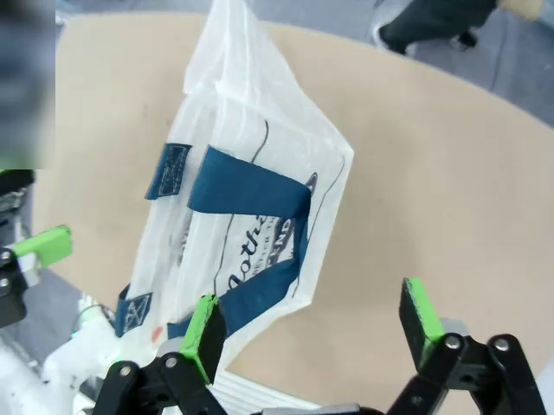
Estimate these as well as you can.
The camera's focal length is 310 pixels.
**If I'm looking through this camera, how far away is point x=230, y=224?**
Roughly 23.2 centimeters.

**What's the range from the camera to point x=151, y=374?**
8.8 centimeters or so.

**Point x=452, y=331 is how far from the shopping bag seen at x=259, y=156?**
That's roughly 17.3 centimeters.

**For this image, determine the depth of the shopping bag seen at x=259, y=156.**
About 22.4 centimeters.

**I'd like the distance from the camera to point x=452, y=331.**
Roughly 8.9 centimeters from the viewpoint.

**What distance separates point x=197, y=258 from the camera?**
Estimated at 21.1 centimeters.

